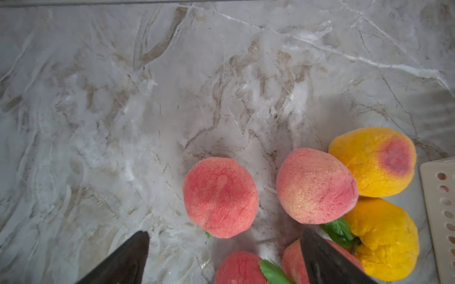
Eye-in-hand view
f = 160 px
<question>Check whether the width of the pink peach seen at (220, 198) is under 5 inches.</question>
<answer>yes</answer>
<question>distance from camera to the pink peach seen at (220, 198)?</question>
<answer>around 0.127 meters</answer>
